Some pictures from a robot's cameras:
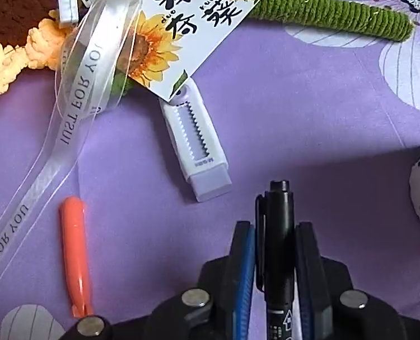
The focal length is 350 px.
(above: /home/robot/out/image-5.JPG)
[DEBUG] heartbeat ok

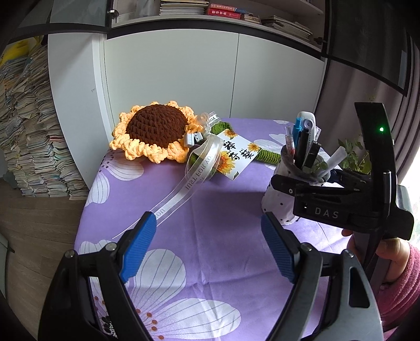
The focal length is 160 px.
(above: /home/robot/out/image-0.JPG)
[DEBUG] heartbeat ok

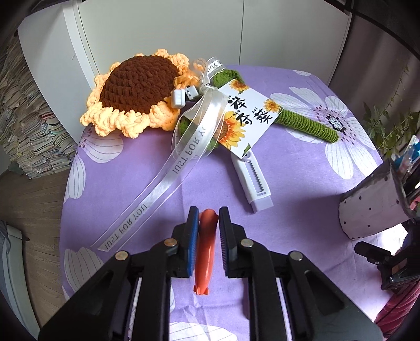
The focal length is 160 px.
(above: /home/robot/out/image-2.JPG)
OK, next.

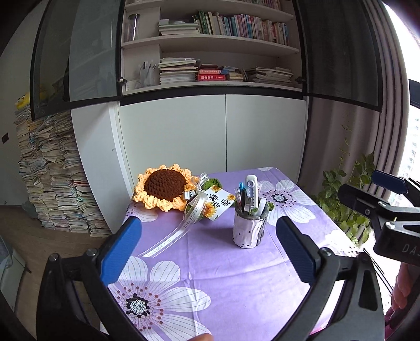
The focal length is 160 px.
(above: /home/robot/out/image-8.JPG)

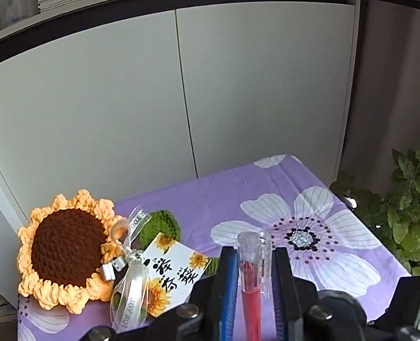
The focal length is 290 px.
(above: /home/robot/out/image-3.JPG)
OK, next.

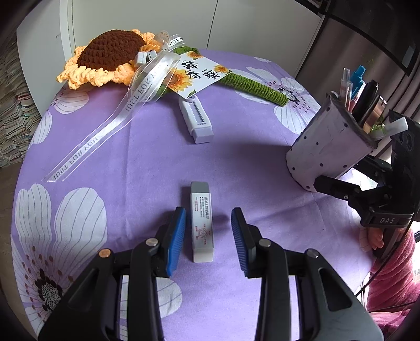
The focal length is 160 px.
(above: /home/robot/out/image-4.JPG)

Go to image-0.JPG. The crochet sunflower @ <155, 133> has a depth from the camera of 27.7 centimeters.
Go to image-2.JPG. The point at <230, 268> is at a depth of 6.4 centimeters.
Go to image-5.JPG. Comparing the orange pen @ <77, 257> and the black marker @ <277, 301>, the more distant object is the orange pen.
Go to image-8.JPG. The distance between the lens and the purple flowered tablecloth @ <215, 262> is 29.1 centimeters.
